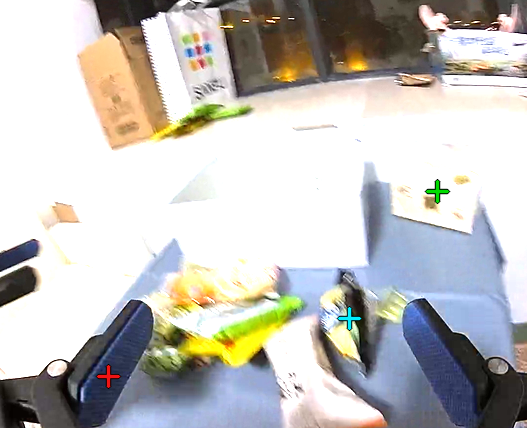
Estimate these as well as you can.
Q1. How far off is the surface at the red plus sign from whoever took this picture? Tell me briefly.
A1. I'd say 7.0 cm.

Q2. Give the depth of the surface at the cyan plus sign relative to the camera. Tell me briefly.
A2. 24.5 cm, roughly.

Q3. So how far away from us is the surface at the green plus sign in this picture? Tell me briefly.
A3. The camera is 37.2 cm from the surface at the green plus sign.

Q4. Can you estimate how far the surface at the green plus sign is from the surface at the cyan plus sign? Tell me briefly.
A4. About 24.4 cm apart.

